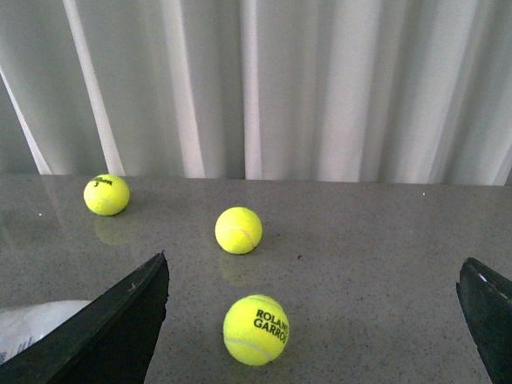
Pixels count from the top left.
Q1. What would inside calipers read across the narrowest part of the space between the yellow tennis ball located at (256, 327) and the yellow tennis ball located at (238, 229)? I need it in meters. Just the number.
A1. 0.13

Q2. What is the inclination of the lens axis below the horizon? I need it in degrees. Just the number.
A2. 31

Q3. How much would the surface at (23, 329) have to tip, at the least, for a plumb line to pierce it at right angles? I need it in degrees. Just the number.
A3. 22

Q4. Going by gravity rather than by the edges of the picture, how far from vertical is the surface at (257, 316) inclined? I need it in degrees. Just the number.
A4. 80

